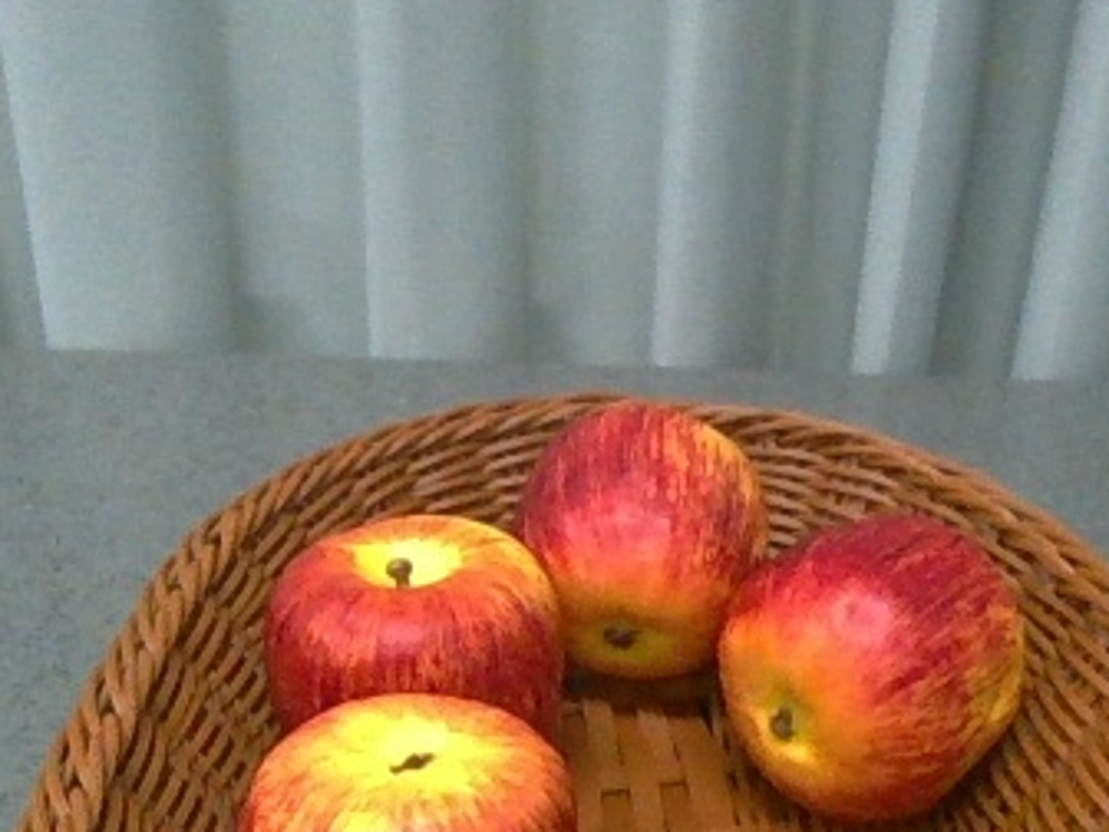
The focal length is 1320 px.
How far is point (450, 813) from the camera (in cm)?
23.4
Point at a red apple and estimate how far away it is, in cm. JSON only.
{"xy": [638, 506], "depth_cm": 34.2}
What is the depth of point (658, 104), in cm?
60.7
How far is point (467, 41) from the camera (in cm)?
58.9
